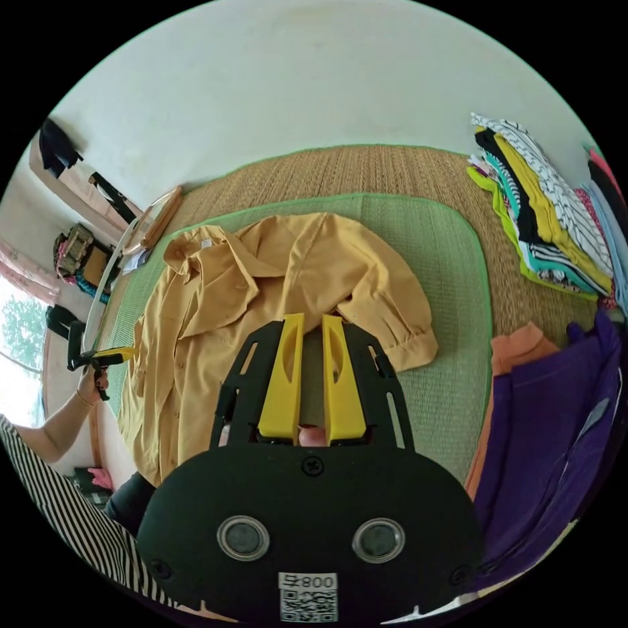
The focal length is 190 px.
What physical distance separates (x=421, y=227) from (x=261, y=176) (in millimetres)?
517

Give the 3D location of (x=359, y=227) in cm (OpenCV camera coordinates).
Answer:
(7.7, -14.7, 29.4)

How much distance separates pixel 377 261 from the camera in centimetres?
24.1

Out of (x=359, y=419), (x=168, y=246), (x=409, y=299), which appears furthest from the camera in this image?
(x=168, y=246)

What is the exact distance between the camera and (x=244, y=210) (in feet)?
1.53

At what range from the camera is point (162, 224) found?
0.62m

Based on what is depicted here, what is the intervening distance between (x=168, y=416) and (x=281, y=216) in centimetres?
51.2

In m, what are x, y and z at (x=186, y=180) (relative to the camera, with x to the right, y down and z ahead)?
(-0.611, -0.646, 0.644)

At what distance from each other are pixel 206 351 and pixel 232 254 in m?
0.22

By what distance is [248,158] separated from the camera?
55.2 centimetres

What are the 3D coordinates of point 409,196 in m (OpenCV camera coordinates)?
(0.206, -0.255, 0.330)

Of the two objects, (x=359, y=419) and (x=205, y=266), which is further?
(x=205, y=266)

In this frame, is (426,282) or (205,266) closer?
(426,282)

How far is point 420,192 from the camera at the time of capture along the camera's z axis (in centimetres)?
33.1

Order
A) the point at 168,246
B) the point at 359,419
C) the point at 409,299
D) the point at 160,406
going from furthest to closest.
the point at 168,246
the point at 160,406
the point at 409,299
the point at 359,419

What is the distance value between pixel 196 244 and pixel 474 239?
2.125 feet

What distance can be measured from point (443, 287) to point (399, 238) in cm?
11.7

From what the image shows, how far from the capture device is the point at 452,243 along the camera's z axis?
0.887 feet

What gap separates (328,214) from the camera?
0.33m

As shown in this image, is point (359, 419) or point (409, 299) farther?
point (409, 299)

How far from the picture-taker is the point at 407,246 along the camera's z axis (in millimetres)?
292

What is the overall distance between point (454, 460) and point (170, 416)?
1.739 feet

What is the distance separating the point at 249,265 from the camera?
1.118 ft
